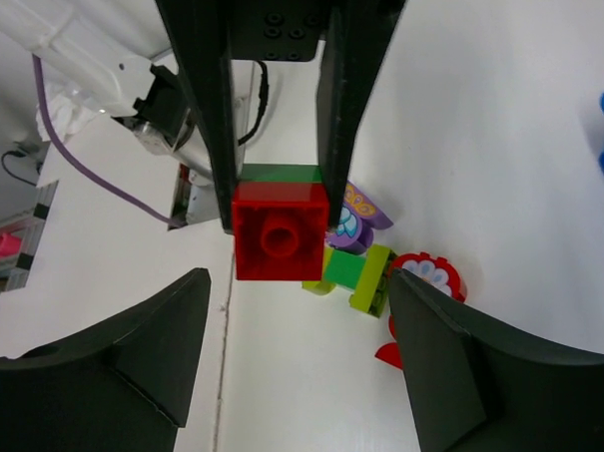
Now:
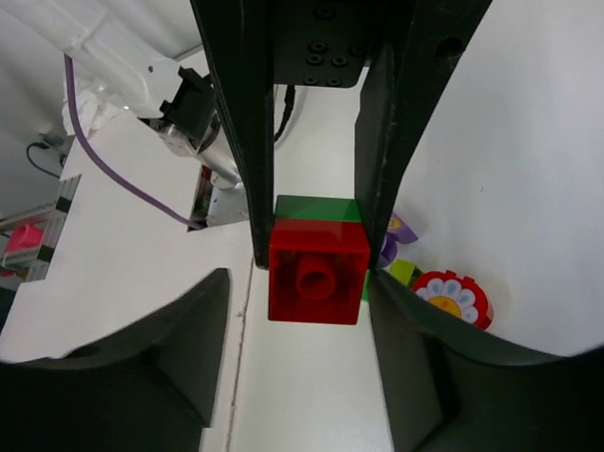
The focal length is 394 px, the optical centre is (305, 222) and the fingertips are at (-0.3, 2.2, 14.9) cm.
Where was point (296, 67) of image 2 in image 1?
[254, 40]
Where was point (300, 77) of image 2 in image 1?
[260, 51]
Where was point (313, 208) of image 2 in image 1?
[277, 173]
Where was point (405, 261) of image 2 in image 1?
[382, 246]
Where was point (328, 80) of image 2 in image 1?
[288, 54]
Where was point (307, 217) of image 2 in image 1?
[271, 179]
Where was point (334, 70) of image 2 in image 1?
[293, 43]
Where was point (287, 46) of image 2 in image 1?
[243, 18]
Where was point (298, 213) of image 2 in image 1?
[261, 176]
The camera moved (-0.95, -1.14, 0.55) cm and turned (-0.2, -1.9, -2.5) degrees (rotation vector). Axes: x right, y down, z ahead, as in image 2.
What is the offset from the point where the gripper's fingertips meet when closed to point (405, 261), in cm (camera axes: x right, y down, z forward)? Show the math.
Same point in image 1: (382, 246)
Lens distortion: small
Corrected for the turn = (382, 246) rotated by (0.2, 1.9, 2.5) degrees = (395, 248)
Shift in y = 248 - 261 = -13 px
Pixels from centre = 248 - 222 = 26 px
Depth = (focal length * move down - pixels from centre * move ahead) / shift = (394 * (-1.14) - 26 * 0.55) / (-13) = (-449.16 - 14.3) / (-13) = -463.46 / (-13) = 35.7 cm
Right of the camera = (x - centre x) * depth / focal length = (405 - 305) * 35.7 / 394 = 9.1 cm
Down from the camera = (y - centre y) * depth / focal length = (261 - 222) * 35.7 / 394 = 3.5 cm
Offset = (right, down, depth) - fingertips = (9.1, 3.5, 35.7) - (-0.3, 2.2, 14.9) = (9.4, 1.3, 20.8) cm
Would the fingertips close on that exact spot? no
